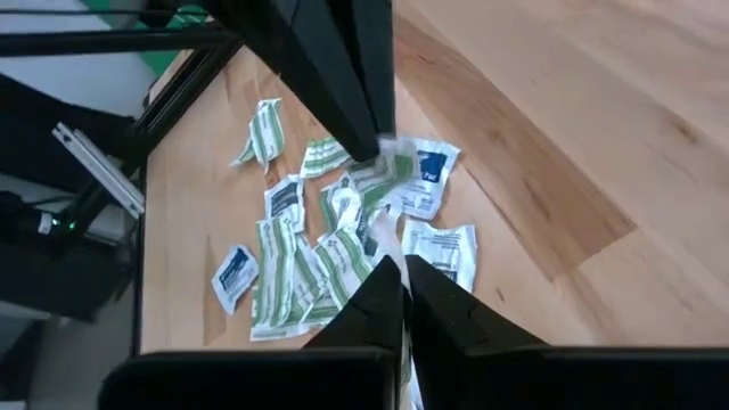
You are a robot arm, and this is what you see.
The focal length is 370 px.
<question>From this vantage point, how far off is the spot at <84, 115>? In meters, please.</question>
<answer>Depth: 0.491 m.</answer>
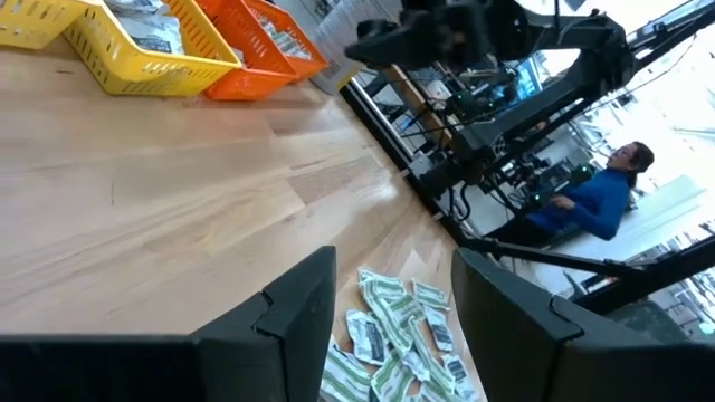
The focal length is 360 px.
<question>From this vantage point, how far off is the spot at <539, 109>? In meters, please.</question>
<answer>Depth: 0.645 m.</answer>
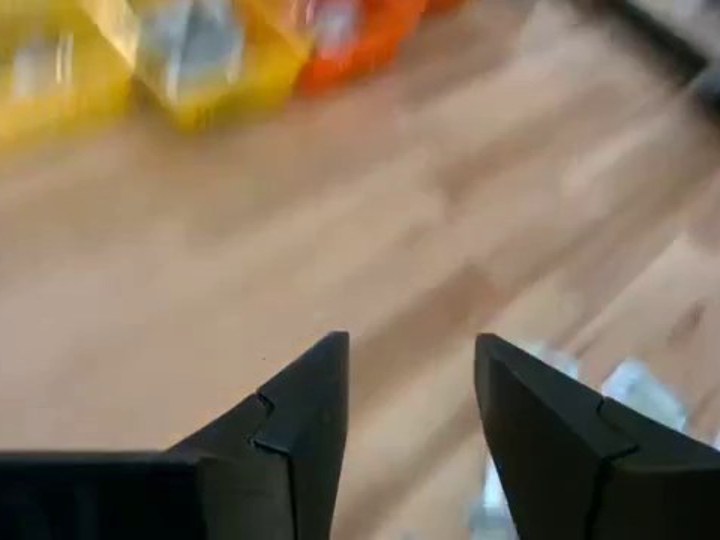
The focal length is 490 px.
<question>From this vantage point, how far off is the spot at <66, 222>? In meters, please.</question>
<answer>Depth: 0.298 m.</answer>
